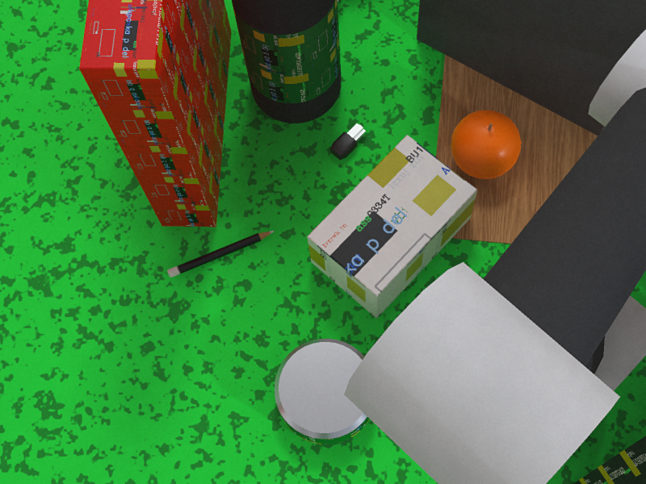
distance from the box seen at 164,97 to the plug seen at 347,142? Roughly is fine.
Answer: 11 inches
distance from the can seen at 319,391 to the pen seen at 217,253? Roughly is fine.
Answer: 6 inches
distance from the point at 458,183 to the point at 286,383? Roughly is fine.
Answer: 9 inches
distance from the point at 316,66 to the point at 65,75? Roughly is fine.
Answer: 11 inches
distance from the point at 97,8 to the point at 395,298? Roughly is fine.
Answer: 14 inches
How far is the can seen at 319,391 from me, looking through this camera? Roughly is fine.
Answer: 33 inches
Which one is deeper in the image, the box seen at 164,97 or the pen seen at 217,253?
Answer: the pen
